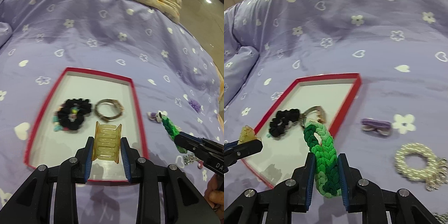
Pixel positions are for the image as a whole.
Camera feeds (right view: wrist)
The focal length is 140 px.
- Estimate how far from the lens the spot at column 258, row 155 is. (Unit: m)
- Approximately 0.263 m
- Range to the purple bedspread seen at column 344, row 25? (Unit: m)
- Approximately 0.398 m
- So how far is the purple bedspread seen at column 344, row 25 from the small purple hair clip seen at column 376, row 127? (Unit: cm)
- Approximately 37.4 cm
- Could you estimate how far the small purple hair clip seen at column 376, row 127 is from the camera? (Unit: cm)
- Approximately 20.6 cm
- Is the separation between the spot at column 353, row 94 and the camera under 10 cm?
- No
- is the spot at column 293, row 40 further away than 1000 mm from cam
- No
